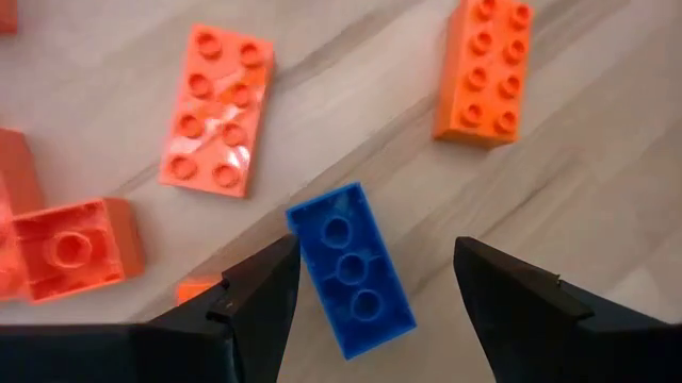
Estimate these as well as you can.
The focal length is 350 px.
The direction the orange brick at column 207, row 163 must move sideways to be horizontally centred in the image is right.
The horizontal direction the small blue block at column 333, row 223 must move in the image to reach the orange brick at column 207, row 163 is left.
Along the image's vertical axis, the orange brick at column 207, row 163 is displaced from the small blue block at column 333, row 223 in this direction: up.
